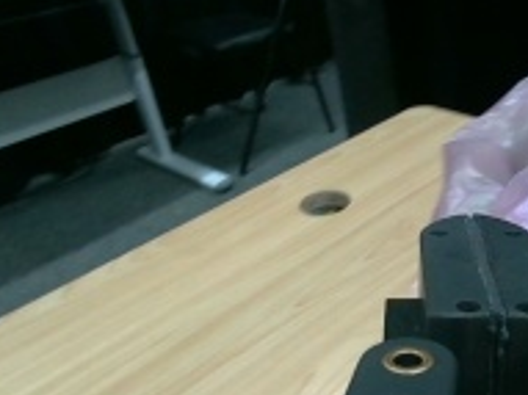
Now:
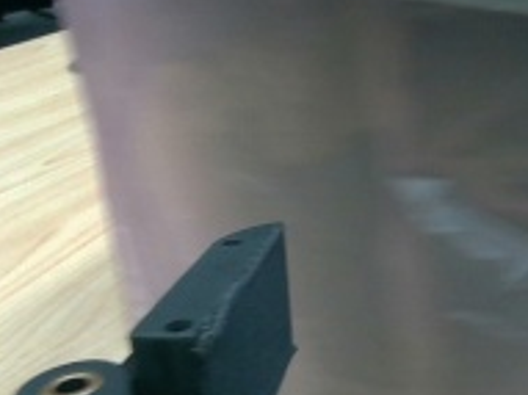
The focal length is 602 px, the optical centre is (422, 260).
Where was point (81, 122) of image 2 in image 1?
[318, 263]
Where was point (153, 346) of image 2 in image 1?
on the gripper
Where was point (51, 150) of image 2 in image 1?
[299, 292]
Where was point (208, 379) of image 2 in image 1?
on the gripper
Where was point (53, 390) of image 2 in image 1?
on the gripper
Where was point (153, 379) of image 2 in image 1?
on the gripper
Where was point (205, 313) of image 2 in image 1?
on the gripper
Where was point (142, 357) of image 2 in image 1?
on the gripper
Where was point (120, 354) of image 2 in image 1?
out of view
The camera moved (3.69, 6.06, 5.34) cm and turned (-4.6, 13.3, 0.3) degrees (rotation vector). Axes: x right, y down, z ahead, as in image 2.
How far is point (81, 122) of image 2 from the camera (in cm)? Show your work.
Same point in image 1: (318, 263)
Lens distortion: small
With the camera's turn undone = (318, 263) rotated by (4.6, -13.3, -0.3) degrees = (164, 214)
Disparity in y = 214 - 122 = 92 px
Pixels from centre = 214 - 260 = -46 px
Depth = (focal length * move down - pixels from centre * move ahead) / disparity = (602 * 6.06 - (-46) * 5.34) / 92 = (3648.12 - (-245.64)) / 92 = 3893.76 / 92 = 42.3 cm
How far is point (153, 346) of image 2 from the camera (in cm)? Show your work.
Same point in image 1: it moves with the camera, so can't triangulate
Depth ≈ 6.8 cm
